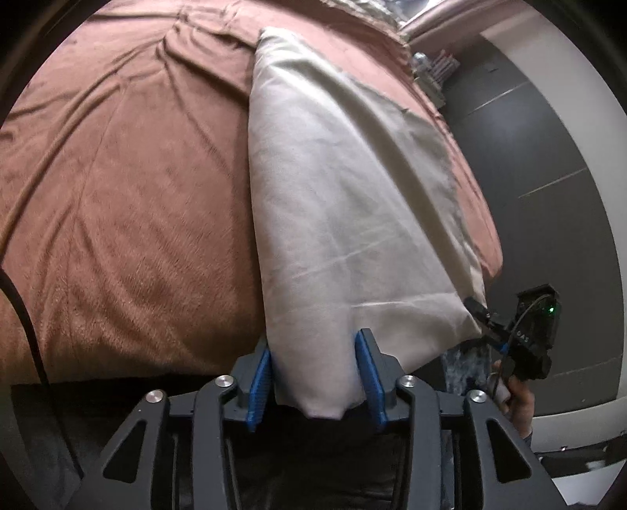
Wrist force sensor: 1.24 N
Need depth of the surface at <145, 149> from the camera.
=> It's roughly 0.108 metres from the lens.
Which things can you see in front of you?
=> Pale cloth, reddish-brown covering, gripper jaws, another gripper device, a hand, grey floor tiles, black cable
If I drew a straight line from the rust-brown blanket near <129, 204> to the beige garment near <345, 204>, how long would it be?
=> Somewhere around 0.126 metres.
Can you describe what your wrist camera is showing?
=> A pale cream cloth lies over a reddish-brown covered surface, with its near end between your blue-padded jaws and another gripper device at its right corner.
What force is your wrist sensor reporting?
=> 1.24 N
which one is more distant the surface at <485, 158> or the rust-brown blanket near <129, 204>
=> The surface at <485, 158>, it's more distant.
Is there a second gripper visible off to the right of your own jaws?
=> Yes, another dark gripper device is visible on the right, with a hand by it.
